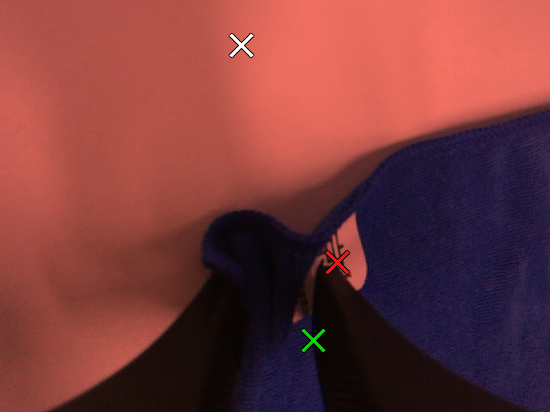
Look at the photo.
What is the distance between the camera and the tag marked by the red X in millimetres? ~121 millimeters
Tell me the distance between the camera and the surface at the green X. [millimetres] ~119 millimeters
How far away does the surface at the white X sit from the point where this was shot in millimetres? ~107 millimeters
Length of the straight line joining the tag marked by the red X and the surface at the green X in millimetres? ~23 millimeters
